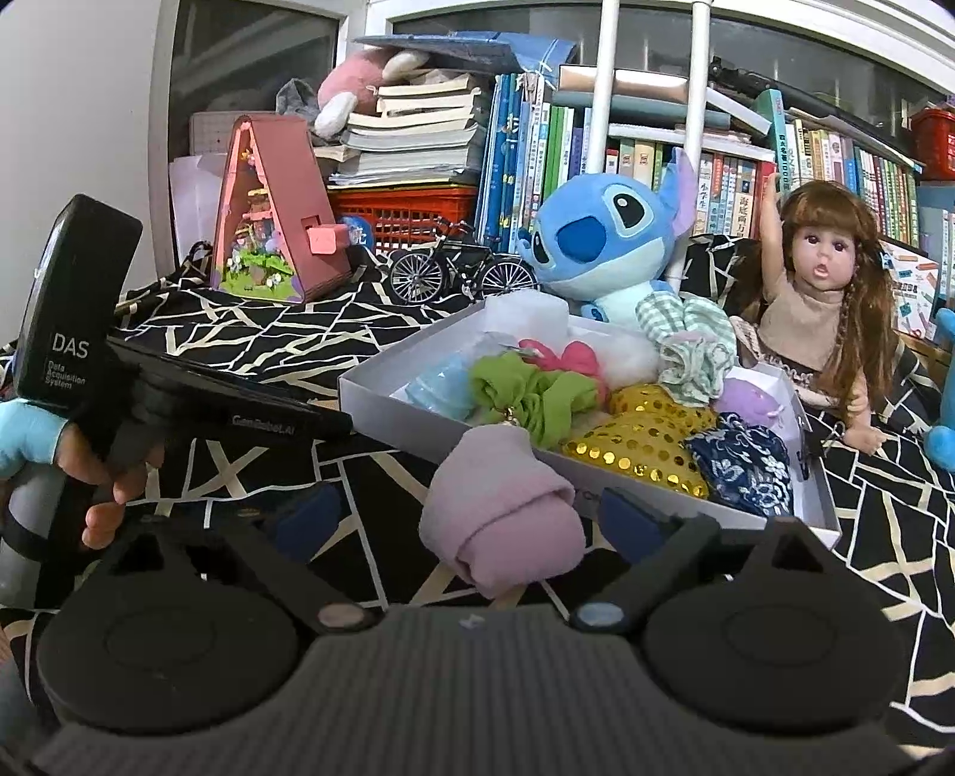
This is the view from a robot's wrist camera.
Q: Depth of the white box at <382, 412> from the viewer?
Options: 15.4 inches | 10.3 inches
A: 10.3 inches
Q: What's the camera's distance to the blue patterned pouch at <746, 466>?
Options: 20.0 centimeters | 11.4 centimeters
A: 20.0 centimeters
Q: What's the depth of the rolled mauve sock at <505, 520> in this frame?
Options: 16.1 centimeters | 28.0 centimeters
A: 16.1 centimeters
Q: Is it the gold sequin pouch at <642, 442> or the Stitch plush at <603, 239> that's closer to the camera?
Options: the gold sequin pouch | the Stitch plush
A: the gold sequin pouch
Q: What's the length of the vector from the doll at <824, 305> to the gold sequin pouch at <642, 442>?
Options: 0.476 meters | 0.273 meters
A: 0.273 meters
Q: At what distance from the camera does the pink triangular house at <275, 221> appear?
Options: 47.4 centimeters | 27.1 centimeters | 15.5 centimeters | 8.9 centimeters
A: 47.4 centimeters
